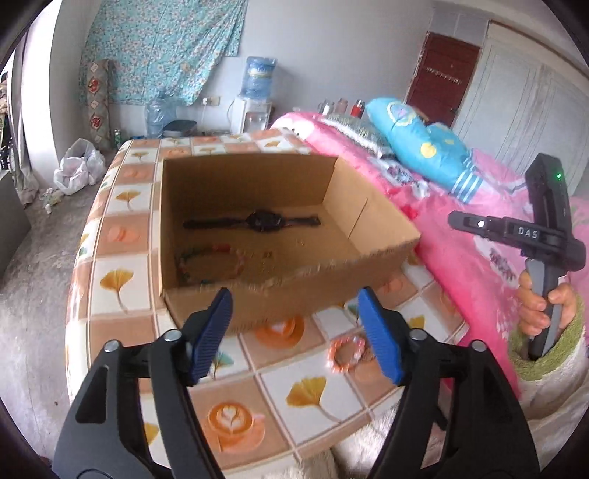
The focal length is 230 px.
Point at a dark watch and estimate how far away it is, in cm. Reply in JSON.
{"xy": [262, 220], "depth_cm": 36.9}
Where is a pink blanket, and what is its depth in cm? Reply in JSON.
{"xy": [477, 272], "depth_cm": 37.4}
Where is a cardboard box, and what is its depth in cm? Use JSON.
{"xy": [281, 280], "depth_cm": 18.2}
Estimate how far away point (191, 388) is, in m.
0.178
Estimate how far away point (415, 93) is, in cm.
244.2
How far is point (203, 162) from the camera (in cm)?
30.4
